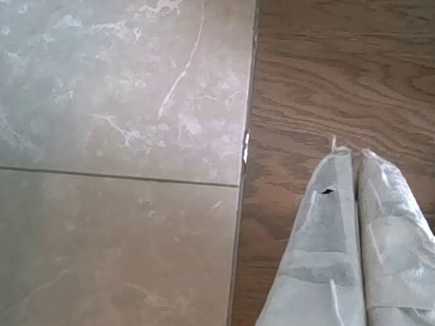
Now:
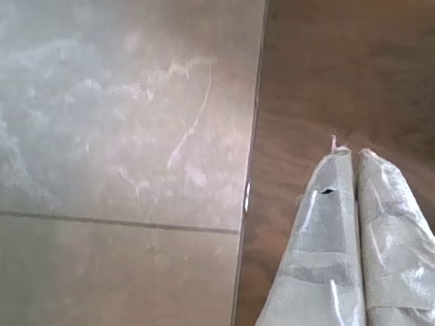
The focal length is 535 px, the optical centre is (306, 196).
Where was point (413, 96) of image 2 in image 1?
[429, 33]
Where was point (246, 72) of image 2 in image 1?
[242, 7]
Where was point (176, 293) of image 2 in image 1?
[172, 251]
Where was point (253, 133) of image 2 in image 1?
[251, 77]
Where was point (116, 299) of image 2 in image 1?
[109, 258]
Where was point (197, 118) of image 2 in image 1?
[190, 60]
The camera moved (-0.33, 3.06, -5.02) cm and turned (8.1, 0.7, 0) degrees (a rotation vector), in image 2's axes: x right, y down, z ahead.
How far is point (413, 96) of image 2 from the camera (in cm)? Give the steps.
Same point in image 1: (429, 33)
Lens distortion: small
With the camera's turn undone = (429, 33) rotated by (-8.1, -0.7, 0) degrees = (418, 113)
Disparity in y = 113 − 96 = 17 px
Pixels from centre = 113 − 196 = -83 px
Depth = (focal length × move down − pixels from centre × move ahead) ÷ disparity = (535 × 3.06 − (-83) × (-5.02)) ÷ 17 = (1637.1 − 416.66) ÷ 17 = 1220.44 ÷ 17 = 71.8 cm
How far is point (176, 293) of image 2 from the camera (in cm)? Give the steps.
Same point in image 1: (172, 251)
Lens distortion: small
With the camera's turn undone = (172, 251) rotated by (-8.1, -0.7, 0) degrees = (162, 329)
Disparity in y = 329 − 293 = 36 px
Pixels from centre = 329 − 196 = 133 px
Depth = (focal length × move down − pixels from centre × move ahead) ÷ disparity = (535 × 3.06 − 133 × (-5.02)) ÷ 36 = (1637.1 − (-667.66)) ÷ 36 = 2304.76 ÷ 36 = 64.0 cm
